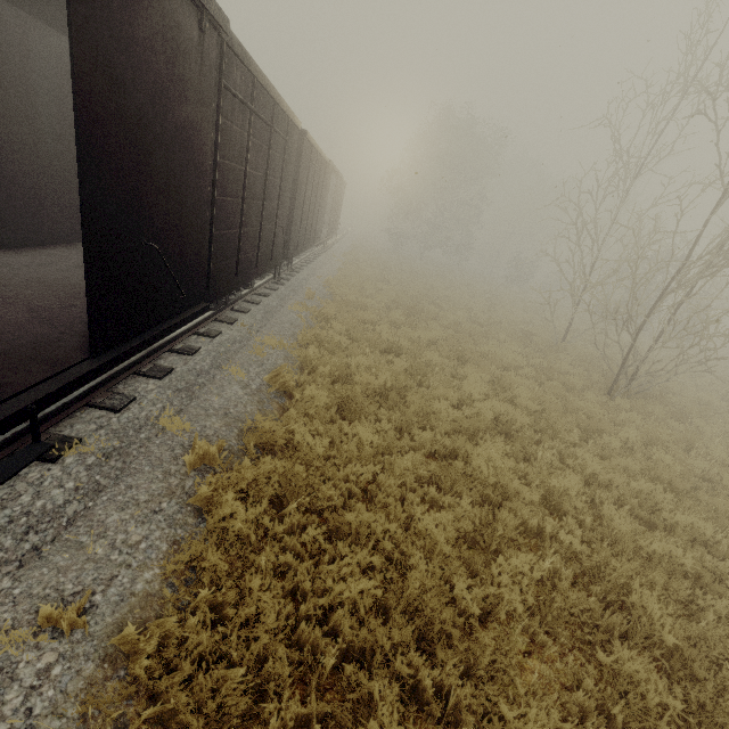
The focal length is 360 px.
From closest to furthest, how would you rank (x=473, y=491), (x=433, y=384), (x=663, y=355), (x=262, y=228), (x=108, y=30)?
(x=108, y=30) < (x=473, y=491) < (x=262, y=228) < (x=433, y=384) < (x=663, y=355)

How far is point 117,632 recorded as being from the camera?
9.09ft

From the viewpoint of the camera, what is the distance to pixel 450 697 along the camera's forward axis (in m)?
2.94

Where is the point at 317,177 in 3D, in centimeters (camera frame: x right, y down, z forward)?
(-180, -713, 1388)

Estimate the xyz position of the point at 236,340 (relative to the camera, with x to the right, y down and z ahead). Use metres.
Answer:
(-2.81, -0.54, 7.99)

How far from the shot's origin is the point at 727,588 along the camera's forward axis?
498 cm

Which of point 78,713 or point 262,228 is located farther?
point 262,228

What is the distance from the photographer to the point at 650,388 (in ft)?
41.2

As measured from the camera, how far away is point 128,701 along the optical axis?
8.38 feet

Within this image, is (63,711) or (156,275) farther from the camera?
(156,275)

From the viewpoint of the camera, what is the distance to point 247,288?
984cm

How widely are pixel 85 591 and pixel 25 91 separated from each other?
736 cm

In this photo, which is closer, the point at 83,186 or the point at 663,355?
the point at 83,186

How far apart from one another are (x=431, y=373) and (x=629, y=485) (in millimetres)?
4572

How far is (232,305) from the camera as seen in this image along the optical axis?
967 centimetres

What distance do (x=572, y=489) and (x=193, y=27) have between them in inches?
305

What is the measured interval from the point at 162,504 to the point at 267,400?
2.74 metres

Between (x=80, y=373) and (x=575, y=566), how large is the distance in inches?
232

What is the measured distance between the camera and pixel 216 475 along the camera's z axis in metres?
3.79

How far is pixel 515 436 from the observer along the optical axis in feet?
24.4

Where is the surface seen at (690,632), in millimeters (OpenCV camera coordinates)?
(3707, 3047, 4141)

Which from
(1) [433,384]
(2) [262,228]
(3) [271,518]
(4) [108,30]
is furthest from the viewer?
(1) [433,384]
